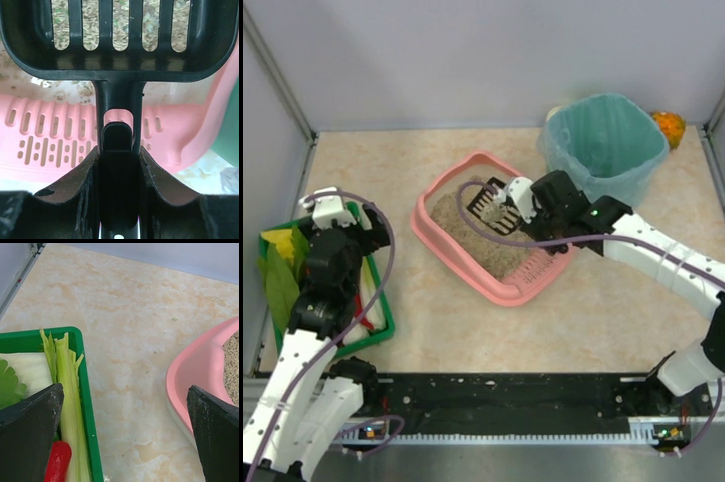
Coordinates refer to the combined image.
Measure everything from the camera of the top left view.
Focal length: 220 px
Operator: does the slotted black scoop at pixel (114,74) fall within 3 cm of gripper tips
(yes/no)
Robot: No
